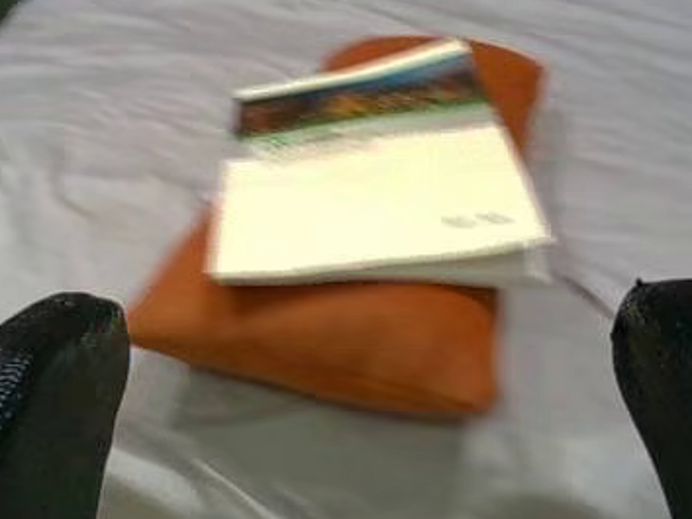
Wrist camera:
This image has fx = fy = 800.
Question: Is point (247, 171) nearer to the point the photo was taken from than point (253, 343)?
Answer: no

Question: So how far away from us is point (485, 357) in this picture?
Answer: I'd estimate 45.2 centimeters.

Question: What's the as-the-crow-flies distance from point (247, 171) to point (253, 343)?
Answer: That's roughly 14.0 centimeters.

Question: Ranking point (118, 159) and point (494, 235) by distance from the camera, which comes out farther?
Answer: Point (118, 159) is further away.

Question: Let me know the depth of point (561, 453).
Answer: Approximately 48.3 centimeters.

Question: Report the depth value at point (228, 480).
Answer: That's 51.8 centimeters.

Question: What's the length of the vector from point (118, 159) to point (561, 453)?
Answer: Best guess: 52.4 centimeters.

